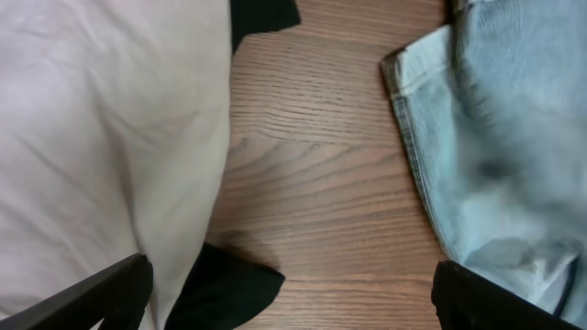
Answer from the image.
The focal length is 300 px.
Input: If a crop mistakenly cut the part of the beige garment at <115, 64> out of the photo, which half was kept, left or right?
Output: right
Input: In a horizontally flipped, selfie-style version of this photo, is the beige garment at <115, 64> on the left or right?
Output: right
